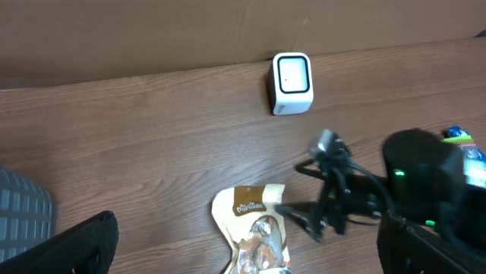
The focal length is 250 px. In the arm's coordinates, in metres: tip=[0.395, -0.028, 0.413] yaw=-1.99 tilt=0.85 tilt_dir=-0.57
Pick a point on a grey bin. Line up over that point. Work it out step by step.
Grey bin: at (27, 205)
Spot straight below the gripper: (208, 234)
Offset right in the image ≈ -0.270 m
Offset up in the image ≈ 0.035 m
Image right, in the arm's axes = (cos(yaw), sin(yaw)) = (cos(-1.99), sin(-1.99)) = (-0.407, -0.913)
Image up, in the arm's axes = (-sin(yaw), cos(yaw)) = (0.913, -0.407)
Move = offset right * image right + offset up * image up = -0.270 * (-0.407, -0.913) + 0.035 * (0.913, -0.407) = (0.142, 0.232) m
Goal = tip + move = (0.395, -0.028) + (0.142, 0.232) = (0.537, 0.204) m
Distance to move = sqrt(0.142^2 + 0.232^2) = 0.272 m
Lined up already (within 0.02 m)? 0.272 >= 0.02, so no
